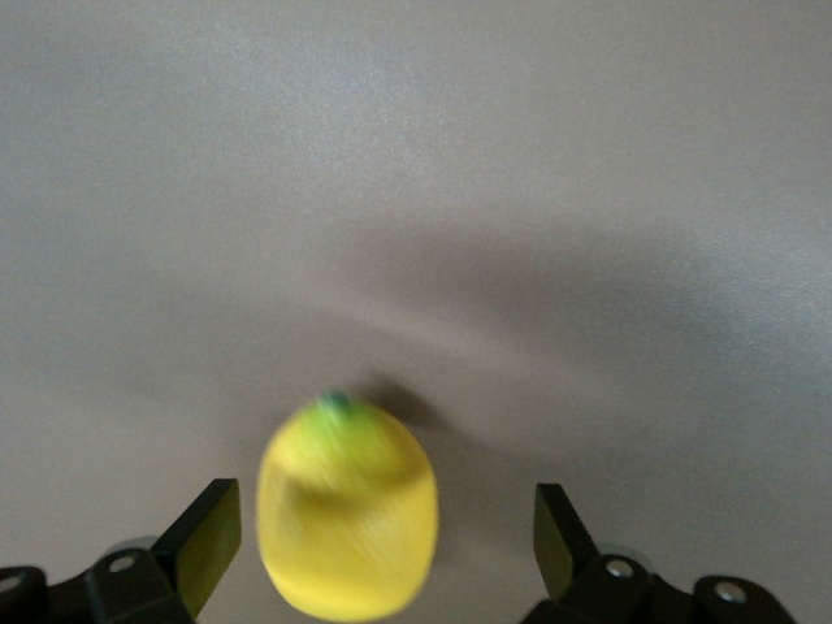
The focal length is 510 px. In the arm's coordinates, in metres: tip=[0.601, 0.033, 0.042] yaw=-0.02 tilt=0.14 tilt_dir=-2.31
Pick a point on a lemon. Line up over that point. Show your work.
Lemon: at (347, 508)
Spot straight below the gripper: (388, 508)
Offset right in the picture ≈ -0.008 m
Offset up in the picture ≈ 0.012 m
Picture right, in the arm's axes = (cos(yaw), sin(yaw)) = (cos(-0.02), sin(-0.02)) = (1.000, -0.020)
Picture up, in the arm's axes = (-sin(yaw), cos(yaw)) = (0.020, 1.000)
Move = offset right · picture right + offset up · picture up = -0.008 · (1.000, -0.020) + 0.012 · (0.020, 1.000) = (-0.008, 0.012) m
Goal = tip + move = (0.601, 0.033) + (-0.008, 0.012) = (0.593, 0.045) m
Length of the move = √((-0.008)² + 0.012²) = 0.014 m
Lined up before moving (within 0.02 m)? 0.014 < 0.02, so yes
